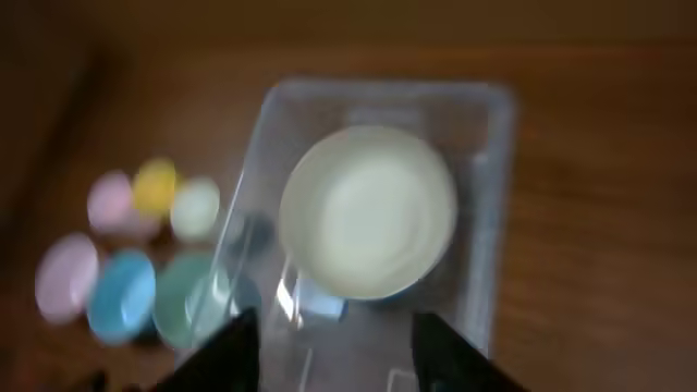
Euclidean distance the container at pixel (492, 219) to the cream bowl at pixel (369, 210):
155mm
